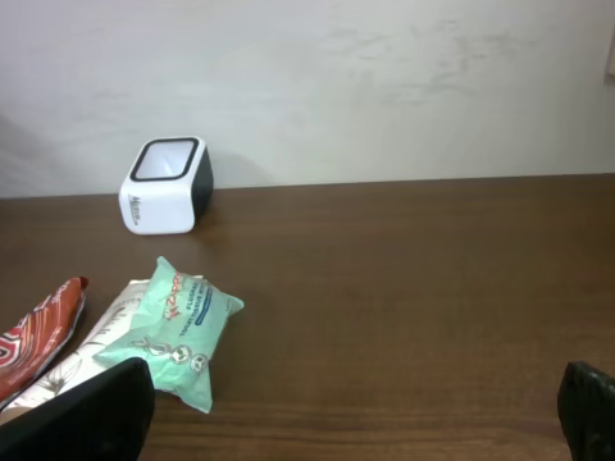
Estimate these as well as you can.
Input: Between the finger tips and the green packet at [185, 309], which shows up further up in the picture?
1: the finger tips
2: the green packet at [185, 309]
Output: 2
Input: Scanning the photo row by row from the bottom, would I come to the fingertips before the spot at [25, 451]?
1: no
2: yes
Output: 1
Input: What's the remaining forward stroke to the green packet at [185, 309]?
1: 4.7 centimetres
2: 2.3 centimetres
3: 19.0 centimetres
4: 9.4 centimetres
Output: 3
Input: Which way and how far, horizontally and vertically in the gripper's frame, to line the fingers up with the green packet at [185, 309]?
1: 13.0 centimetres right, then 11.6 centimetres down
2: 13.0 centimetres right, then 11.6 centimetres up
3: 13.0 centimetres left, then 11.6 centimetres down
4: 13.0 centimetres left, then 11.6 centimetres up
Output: 3
